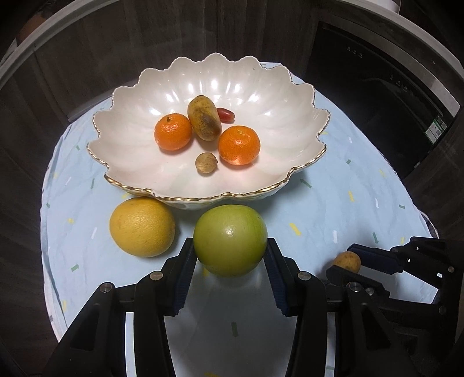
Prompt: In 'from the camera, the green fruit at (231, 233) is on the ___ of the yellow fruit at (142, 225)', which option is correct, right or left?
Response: right

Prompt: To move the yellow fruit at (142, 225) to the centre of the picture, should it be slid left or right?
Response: right

